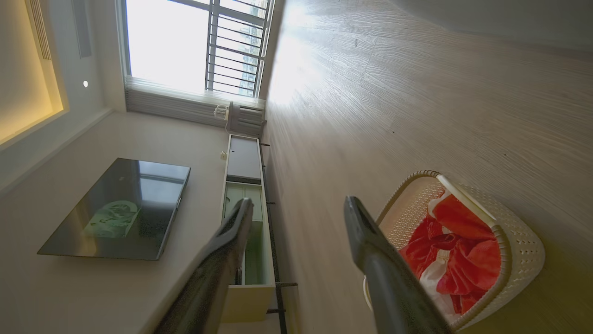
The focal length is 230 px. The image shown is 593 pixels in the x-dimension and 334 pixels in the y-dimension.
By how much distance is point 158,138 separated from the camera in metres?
3.10

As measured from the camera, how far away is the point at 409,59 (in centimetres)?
67.8

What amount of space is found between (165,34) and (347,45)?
3561 millimetres

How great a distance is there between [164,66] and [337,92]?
11.835ft

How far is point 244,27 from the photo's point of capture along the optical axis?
344.1 centimetres

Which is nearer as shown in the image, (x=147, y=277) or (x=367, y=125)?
(x=367, y=125)

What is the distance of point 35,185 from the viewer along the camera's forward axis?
2.01 meters

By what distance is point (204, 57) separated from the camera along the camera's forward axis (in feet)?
11.87

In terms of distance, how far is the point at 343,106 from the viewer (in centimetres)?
107.3

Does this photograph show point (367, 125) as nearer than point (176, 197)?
Yes

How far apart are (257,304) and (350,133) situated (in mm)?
1064

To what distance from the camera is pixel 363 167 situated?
2.820 ft

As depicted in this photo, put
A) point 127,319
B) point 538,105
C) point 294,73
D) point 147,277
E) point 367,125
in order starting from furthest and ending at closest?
point 294,73
point 147,277
point 127,319
point 367,125
point 538,105

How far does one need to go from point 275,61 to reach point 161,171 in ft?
6.89

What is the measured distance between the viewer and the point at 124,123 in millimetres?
3267

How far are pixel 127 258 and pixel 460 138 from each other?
1969 mm

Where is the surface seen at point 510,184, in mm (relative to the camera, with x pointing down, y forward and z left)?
(32, 399, -383)

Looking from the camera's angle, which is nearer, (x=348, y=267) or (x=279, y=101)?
(x=348, y=267)

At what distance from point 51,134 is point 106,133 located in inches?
21.61

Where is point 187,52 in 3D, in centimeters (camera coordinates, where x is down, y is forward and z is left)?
(-178.1, 356.9, 169.6)

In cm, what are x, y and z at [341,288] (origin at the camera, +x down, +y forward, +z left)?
(49.5, 93.1, -18.7)

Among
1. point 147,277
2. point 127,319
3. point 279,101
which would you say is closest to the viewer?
point 127,319

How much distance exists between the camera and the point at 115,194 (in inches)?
78.89
